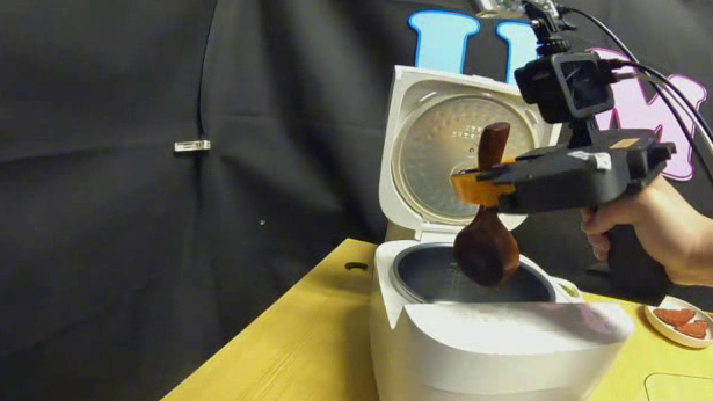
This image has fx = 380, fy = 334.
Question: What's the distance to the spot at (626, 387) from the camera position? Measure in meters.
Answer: 0.381 m.

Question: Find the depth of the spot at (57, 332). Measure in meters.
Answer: 0.530 m.

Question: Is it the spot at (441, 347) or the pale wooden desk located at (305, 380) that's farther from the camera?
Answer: The pale wooden desk located at (305, 380).

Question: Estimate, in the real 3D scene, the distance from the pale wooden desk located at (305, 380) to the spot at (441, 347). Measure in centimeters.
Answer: 23.6 cm.

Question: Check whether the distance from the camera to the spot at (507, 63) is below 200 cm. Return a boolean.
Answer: True

